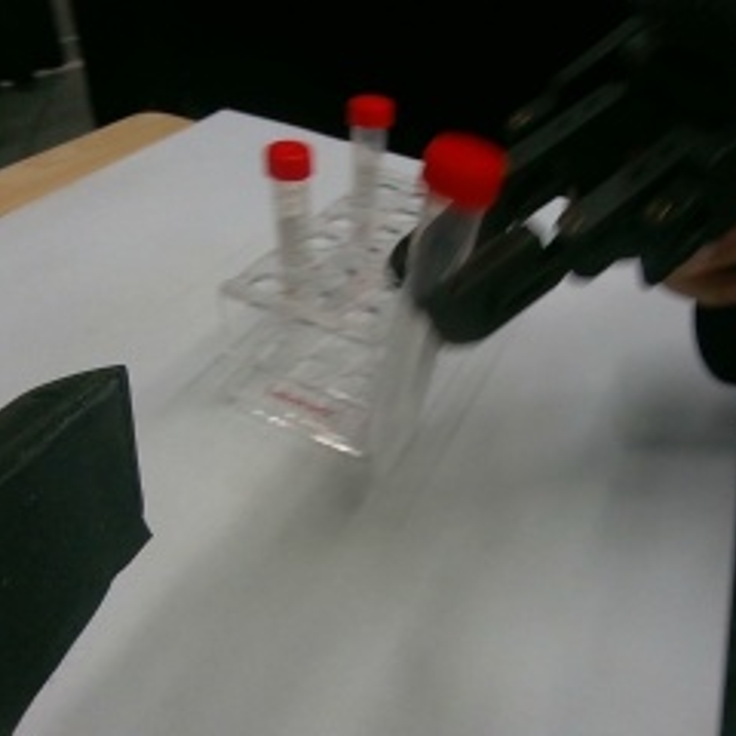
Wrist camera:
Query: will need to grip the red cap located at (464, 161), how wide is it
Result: ~2.1 centimeters.
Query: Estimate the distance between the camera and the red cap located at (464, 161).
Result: ~16.9 centimeters.
